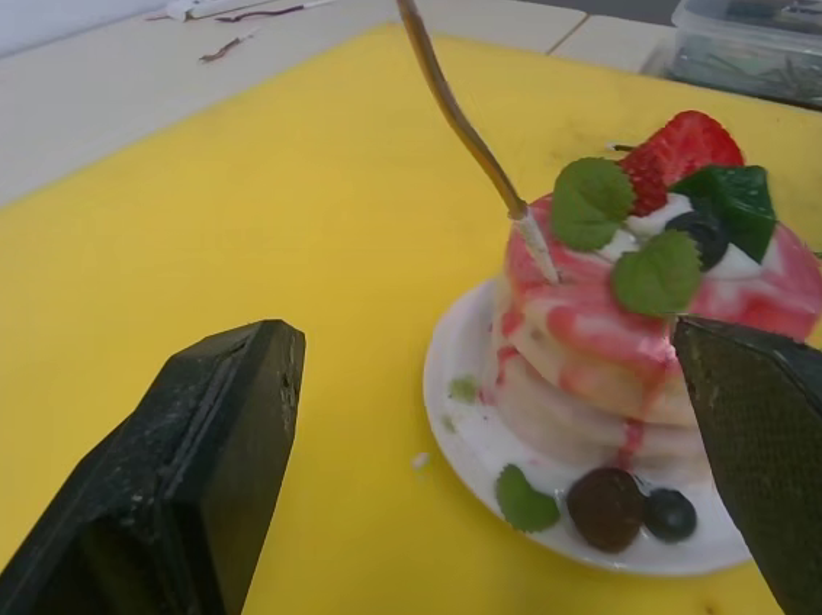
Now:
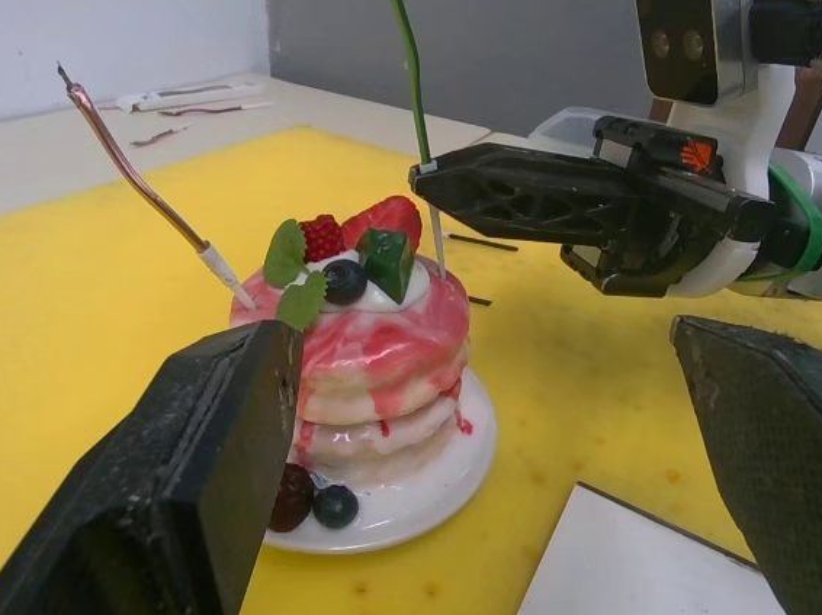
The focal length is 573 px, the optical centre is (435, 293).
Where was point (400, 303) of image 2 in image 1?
[760, 265]
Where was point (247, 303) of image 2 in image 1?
[550, 276]
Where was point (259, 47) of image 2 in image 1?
out of view
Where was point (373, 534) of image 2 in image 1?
[725, 550]
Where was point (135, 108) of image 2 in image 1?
[189, 15]
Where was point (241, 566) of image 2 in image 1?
on the gripper
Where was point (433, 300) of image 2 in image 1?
[789, 256]
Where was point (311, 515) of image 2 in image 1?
[644, 528]
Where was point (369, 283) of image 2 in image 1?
[728, 242]
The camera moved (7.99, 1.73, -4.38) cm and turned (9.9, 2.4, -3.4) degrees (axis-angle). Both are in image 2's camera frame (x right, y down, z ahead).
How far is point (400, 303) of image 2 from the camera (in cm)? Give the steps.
In image 1: (760, 265)
Lens distortion: small
Without the rotation = (760, 265) rotated by (-9.9, -2.4, 3.4) degrees = (730, 382)
Disparity in x = 730 - 400 = 330 px
Pixels from centre = 730 - 435 = 295 px
Depth = (focal length * move right - pixels from centre * move ahead) / disparity = (573 * 7.99 - 295 * (-4.38)) / 330 = (4578.27 - (-1292.1)) / 330 = 5870.37 / 330 = 17.8 cm
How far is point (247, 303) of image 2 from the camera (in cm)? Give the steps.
In image 1: (550, 276)
Lens distortion: small
Without the rotation = (550, 276) rotated by (-9.9, -2.4, 3.4) degrees = (524, 381)
Disparity in x = 524 - 247 = 277 px
Pixels from centre = 524 - 435 = 89 px
Depth = (focal length * move right - pixels from centre * move ahead) / disparity = (573 * 7.99 - 89 * (-4.38)) / 277 = (4578.27 - (-389.82)) / 277 = 4968.09 / 277 = 17.9 cm
